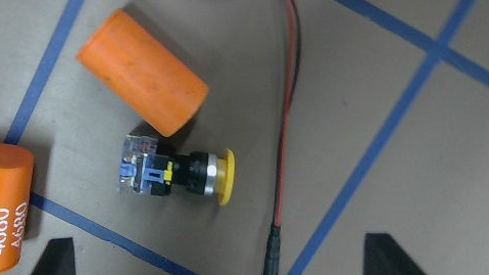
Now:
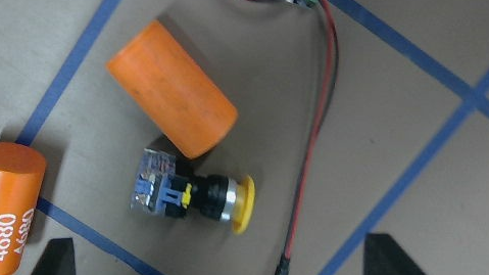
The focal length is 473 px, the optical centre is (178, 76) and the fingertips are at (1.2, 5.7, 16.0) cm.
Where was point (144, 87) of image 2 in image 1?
[114, 73]
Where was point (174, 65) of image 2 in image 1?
[139, 49]
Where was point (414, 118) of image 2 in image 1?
[383, 75]
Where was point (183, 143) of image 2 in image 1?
[158, 123]
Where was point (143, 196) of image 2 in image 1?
[128, 179]
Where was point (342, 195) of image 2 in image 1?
[323, 159]
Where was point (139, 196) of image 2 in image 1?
[124, 179]
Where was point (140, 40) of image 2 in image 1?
[104, 28]
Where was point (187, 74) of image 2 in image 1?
[153, 55]
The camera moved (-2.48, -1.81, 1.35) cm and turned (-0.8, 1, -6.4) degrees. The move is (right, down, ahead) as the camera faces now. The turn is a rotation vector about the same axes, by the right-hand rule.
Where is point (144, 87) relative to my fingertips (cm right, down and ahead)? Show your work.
Match in image 1: (114, 73)
Lens distortion: small
With the camera's turn undone = (114, 73) rotated by (0.8, -1, 6.4) degrees = (107, 59)
Parallax in x = 107 - 144 = -37 px
Pixels from centre = 107 - 178 = -71 px
Depth = (focal length * move right - pixels from centre * move ahead) / parallax = (473 * (-2.48) - (-71) * 1.35) / (-37) = (-1173.04 - (-95.85)) / (-37) = -1077.19 / (-37) = 29.1 cm
Right of the camera = (x - centre x) * depth / focal length = (144 - 178) * 29.1 / 473 = -2.1 cm
Down from the camera = (y - centre y) * depth / focal length = (87 - 76) * 29.1 / 473 = 0.7 cm
Offset = (right, down, depth) - fingertips = (-2.1, 0.7, 29.1) - (1.2, 5.7, 16.0) = (-3.3, -5.0, 13.1) cm
Between the fingers? no
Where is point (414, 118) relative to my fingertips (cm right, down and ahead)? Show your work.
Match in image 1: (383, 75)
Lens distortion: small
With the camera's turn undone = (383, 75) rotated by (0.8, -1, 6.4) degrees = (372, 91)
Parallax in x = 372 - 414 = -42 px
Pixels from centre = 372 - 178 = 194 px
Depth = (focal length * move right - pixels from centre * move ahead) / parallax = (473 * (-2.48) - 194 * 1.35) / (-42) = (-1173.04 - 261.9) / (-42) = -1434.94 / (-42) = 34.2 cm
Right of the camera = (x - centre x) * depth / focal length = (414 - 178) * 34.2 / 473 = 17.1 cm
Down from the camera = (y - centre y) * depth / focal length = (118 - 76) * 34.2 / 473 = 3.0 cm
Offset = (right, down, depth) - fingertips = (17.1, 3.0, 34.2) - (1.2, 5.7, 16.0) = (15.9, -2.7, 18.2) cm
Between the fingers? no
